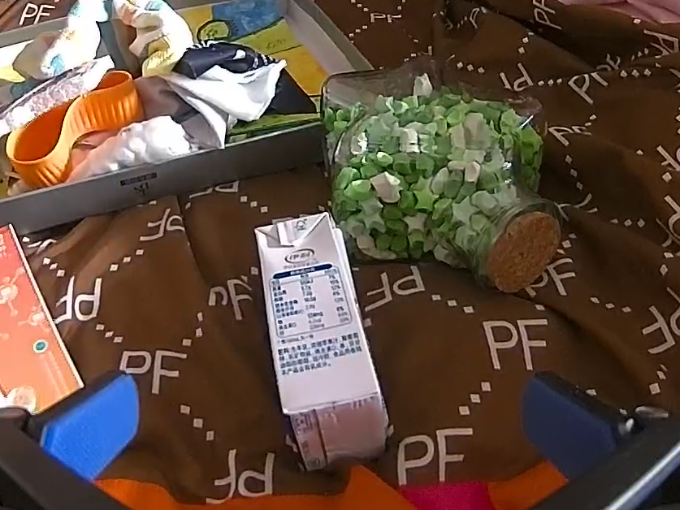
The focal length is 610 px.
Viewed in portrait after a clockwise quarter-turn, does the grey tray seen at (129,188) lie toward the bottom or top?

top

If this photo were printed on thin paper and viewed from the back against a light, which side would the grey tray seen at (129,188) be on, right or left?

right

